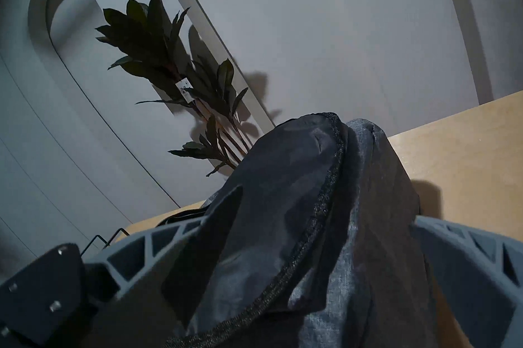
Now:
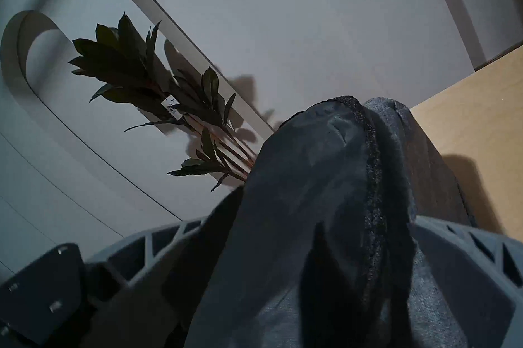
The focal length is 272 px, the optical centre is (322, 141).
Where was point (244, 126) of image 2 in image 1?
[249, 120]
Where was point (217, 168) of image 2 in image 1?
[216, 155]
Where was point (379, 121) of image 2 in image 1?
[353, 138]
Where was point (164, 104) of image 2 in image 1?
[178, 85]
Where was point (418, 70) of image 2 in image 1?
[425, 97]
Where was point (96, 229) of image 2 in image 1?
[88, 192]
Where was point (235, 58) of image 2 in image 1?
[254, 53]
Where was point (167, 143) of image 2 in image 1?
[174, 123]
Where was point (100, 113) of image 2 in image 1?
[116, 82]
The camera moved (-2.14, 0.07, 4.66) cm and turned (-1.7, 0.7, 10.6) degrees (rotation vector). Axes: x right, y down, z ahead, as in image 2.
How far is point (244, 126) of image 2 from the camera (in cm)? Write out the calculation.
Same point in image 1: (249, 120)
Lens distortion: small
Without the rotation = (249, 120) rotated by (1.7, -0.7, -10.6) degrees = (242, 126)
Disparity in x = 242 − 244 = -2 px, too small to triangulate
Depth ≈ 165.3 cm
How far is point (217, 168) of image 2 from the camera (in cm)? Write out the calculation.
Same point in image 1: (216, 155)
Lens distortion: small
Without the rotation = (216, 155) rotated by (1.7, -0.7, -10.6) degrees = (216, 167)
Disparity in x = 216 − 217 = -1 px, too small to triangulate
Depth ≈ 154.6 cm
